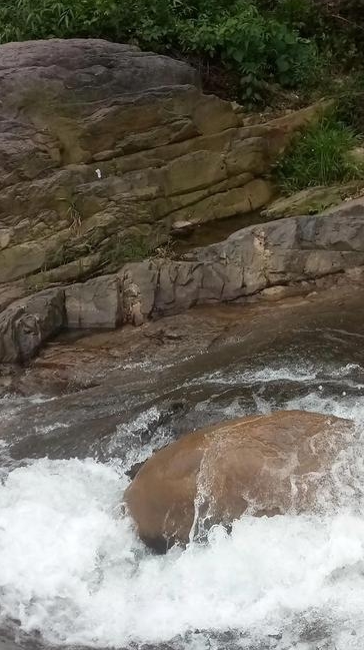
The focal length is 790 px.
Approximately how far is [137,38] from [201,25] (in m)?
0.75

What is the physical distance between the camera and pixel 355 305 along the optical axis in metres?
6.59

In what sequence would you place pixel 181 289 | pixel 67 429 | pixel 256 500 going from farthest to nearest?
pixel 181 289
pixel 67 429
pixel 256 500

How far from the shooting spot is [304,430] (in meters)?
4.66

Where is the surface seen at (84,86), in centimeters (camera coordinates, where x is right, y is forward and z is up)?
(-89, 750, 219)

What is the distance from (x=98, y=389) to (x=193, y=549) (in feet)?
7.08

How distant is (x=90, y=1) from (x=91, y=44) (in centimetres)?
87

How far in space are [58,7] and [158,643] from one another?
673 centimetres

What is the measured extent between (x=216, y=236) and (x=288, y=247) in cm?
92

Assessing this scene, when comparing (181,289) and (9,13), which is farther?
(9,13)

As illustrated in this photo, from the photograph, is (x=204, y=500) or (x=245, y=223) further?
(x=245, y=223)

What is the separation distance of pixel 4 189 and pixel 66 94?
1.06m

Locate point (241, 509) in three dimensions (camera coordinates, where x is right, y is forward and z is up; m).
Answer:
(0.33, 4.37, -1.03)

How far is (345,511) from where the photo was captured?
4.32 m

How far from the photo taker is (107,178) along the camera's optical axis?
24.8ft

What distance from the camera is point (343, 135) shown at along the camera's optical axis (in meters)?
8.24

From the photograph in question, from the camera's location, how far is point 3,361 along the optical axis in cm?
661

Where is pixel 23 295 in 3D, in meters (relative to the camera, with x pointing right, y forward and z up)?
(-1.37, 6.97, 0.25)

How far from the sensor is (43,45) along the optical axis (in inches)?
300

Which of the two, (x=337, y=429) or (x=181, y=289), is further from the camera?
(x=181, y=289)

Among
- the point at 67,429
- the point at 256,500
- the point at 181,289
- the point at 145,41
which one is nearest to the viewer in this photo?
the point at 256,500

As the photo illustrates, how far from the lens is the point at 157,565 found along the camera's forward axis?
435 centimetres

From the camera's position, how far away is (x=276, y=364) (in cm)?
607
